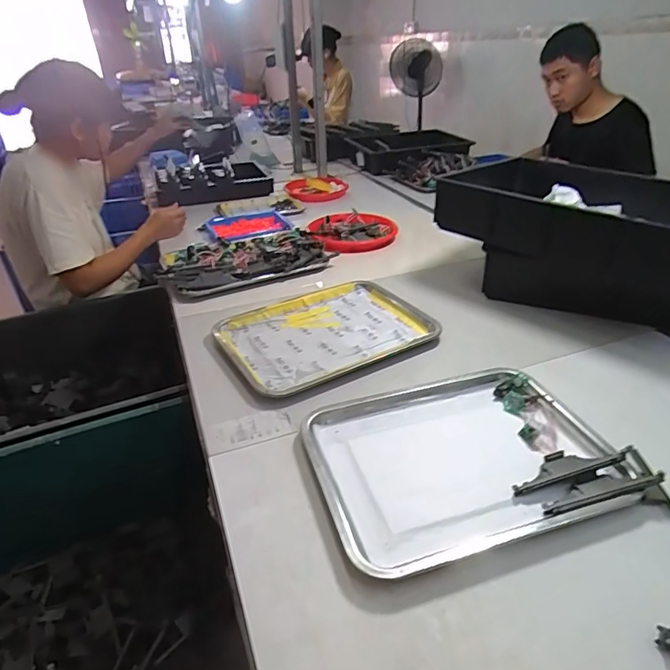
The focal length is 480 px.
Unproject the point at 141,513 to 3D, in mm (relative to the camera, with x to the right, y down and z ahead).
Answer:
(-330, 304, 811)

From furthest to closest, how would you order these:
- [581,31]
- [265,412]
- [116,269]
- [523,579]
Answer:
1. [581,31]
2. [116,269]
3. [265,412]
4. [523,579]

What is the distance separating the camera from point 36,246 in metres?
1.112

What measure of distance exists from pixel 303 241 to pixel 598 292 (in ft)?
2.101

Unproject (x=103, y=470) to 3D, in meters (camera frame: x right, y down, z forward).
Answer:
(-0.377, 0.221, 0.777)

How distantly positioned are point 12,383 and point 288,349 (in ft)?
2.527

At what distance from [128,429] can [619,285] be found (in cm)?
88.9

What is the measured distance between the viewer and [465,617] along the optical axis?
0.434m

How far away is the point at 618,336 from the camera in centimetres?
85.0

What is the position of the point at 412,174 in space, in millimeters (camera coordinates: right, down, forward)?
(287, -595, 1772)

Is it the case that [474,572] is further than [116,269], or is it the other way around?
[116,269]

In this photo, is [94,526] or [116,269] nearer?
[94,526]

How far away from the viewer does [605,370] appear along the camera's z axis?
30.21 inches

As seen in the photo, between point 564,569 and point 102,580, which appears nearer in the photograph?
point 564,569

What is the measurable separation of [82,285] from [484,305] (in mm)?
958

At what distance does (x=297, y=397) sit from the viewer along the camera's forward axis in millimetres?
704

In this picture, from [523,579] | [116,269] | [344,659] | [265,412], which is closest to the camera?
[344,659]

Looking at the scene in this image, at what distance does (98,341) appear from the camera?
3.971ft

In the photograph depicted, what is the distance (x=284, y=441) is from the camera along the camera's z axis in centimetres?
63.1

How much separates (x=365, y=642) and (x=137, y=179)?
2.474 meters

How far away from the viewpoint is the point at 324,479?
0.557 metres

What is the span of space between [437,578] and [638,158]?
1.682 metres

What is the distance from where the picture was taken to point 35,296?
1.211m
